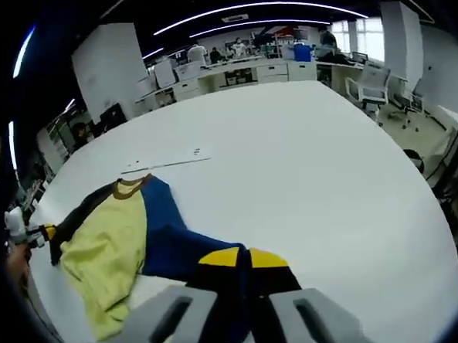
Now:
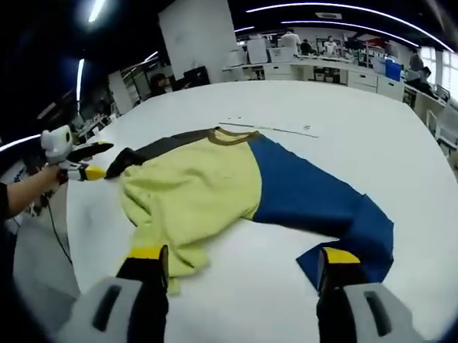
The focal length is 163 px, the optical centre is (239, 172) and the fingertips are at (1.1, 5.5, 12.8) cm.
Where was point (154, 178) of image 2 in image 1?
[80, 250]
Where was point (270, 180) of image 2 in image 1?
[155, 227]
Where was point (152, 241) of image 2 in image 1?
[94, 309]
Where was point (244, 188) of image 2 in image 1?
[139, 242]
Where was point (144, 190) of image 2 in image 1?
[76, 263]
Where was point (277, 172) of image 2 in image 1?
[162, 217]
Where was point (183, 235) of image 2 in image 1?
[107, 300]
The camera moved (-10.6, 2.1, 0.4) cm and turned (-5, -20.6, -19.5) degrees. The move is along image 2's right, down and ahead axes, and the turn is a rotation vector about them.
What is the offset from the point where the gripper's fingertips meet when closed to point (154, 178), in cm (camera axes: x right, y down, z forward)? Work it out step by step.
Match in image 1: (80, 250)
Lens distortion: too large to triangulate
Depth ≈ 29.7 cm
Right of the camera ≈ -17.3 cm
Down from the camera ≈ 1.3 cm
From the fingertips = (right, down, depth) - fingertips = (-17.3, 1.3, 29.7) - (1.1, 5.5, 12.8) = (-18.4, -4.2, 16.9) cm
Between the fingers? no
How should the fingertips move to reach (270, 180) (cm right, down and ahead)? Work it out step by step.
Match in image 1: (155, 227)
Lens distortion: too large to triangulate
Depth ≈ 25.1 cm
Right of the camera = (x - centre x) · depth / focal length = (270 - 239) · 25.1 / 163 = 4.8 cm
Down from the camera = (y - centre y) · depth / focal length = (180 - 172) · 25.1 / 163 = 1.2 cm
From the fingertips = (right, down, depth) - fingertips = (4.8, 1.2, 25.1) - (1.1, 5.5, 12.8) = (3.7, -4.3, 12.3) cm
Between the fingers? no
